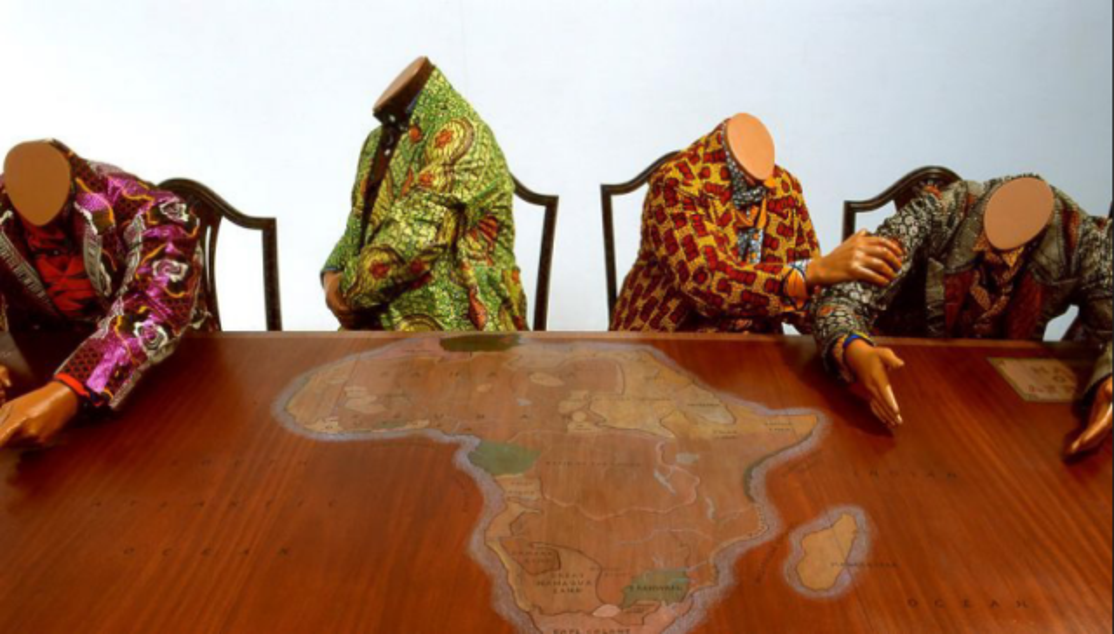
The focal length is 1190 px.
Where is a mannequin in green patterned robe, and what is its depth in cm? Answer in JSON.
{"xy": [429, 225], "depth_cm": 245.2}
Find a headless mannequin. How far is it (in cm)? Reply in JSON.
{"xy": [1005, 234], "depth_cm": 213.2}
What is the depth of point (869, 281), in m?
2.190
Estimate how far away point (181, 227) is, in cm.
215.7
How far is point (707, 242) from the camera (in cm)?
235.0
